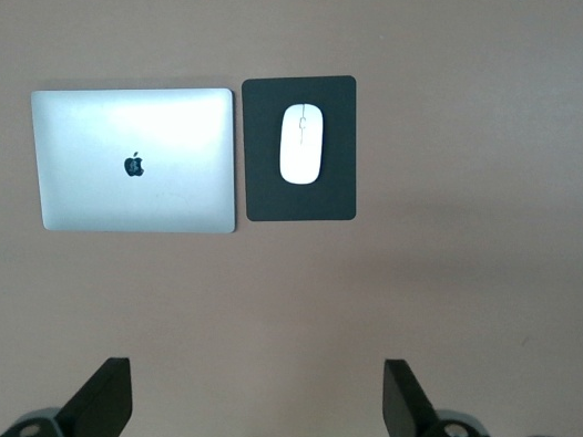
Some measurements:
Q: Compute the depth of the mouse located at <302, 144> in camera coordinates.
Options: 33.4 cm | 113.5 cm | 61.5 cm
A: 61.5 cm
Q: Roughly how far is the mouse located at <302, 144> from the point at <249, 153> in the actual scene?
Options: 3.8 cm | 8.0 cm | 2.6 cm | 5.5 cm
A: 8.0 cm
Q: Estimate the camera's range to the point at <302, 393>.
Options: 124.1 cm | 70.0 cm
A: 70.0 cm
